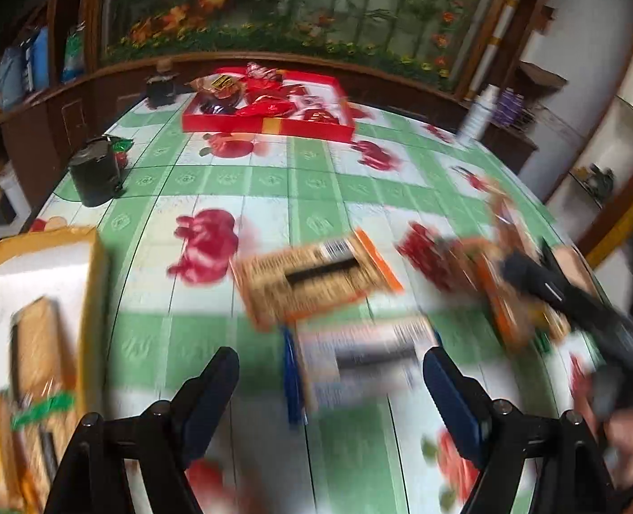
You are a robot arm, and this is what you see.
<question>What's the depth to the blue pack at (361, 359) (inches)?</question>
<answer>6.6 in</answer>
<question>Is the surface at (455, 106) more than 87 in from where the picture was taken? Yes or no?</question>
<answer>no</answer>
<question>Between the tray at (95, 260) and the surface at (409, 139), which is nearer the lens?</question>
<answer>the tray at (95, 260)</answer>
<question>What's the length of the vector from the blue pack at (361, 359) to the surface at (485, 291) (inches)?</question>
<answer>6.2 in</answer>
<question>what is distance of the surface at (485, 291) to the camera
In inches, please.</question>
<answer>9.2 in</answer>
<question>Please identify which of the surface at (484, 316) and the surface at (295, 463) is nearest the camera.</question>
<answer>the surface at (295, 463)</answer>
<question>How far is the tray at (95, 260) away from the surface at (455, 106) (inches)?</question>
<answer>61.0 in</answer>
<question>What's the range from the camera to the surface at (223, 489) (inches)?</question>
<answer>4.5 in</answer>
